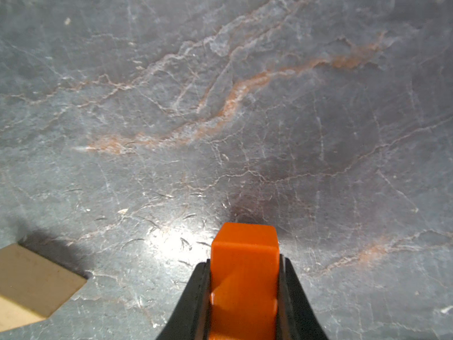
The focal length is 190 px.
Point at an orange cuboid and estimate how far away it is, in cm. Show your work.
Position in the image: (246, 250)
Edges: (211, 284), (277, 286)
Apparent span = sqrt((277 - 211)^2 + (286 - 284)^2) = 66 px
Physical span ≈ 2.8 cm
Distance = focal length * physical span / apparent span = 190 * 2.8 / 66 = 8.1 cm
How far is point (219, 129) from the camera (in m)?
0.111
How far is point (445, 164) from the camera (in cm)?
10.3
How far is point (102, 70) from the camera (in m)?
0.111
